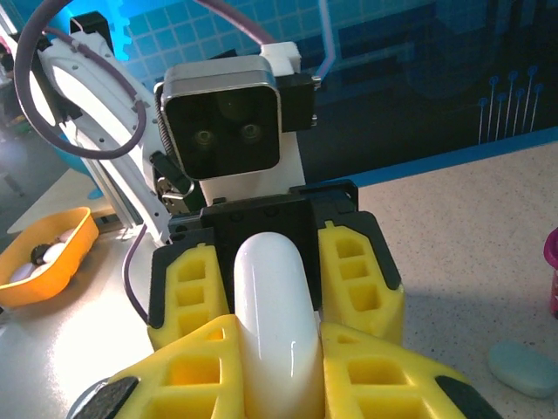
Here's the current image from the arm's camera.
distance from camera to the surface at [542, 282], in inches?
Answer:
Roughly 17.1 in.
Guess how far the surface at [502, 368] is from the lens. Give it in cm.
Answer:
Roughly 34.4 cm.
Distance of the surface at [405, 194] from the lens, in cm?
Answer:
Roughly 65.7 cm.
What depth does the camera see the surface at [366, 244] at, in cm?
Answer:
Roughly 13.4 cm.
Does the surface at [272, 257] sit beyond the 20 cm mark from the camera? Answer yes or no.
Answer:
No.
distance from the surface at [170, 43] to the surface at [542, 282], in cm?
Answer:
Roughly 69.4 cm.
